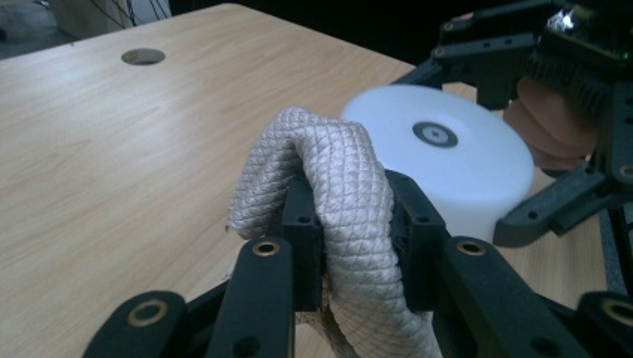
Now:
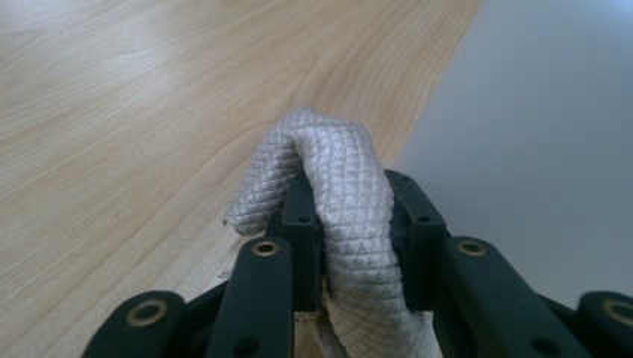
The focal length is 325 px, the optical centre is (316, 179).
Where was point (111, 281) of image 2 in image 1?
hidden
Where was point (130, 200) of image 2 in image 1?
[144, 266]
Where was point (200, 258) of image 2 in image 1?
hidden
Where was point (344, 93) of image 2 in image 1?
hidden
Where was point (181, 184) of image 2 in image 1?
[181, 253]
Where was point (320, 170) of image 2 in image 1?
moved
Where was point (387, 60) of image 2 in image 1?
hidden
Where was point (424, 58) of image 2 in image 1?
hidden
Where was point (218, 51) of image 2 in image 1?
[215, 150]
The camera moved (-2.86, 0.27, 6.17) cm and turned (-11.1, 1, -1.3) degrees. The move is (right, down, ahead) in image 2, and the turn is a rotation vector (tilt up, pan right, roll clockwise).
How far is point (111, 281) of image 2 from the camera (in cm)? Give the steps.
In image 1: hidden, so can't triangulate
Depth by eye ≈ 12.6 cm
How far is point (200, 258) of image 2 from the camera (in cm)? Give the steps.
In image 1: hidden, so can't triangulate
Depth by eye ≈ 13.7 cm
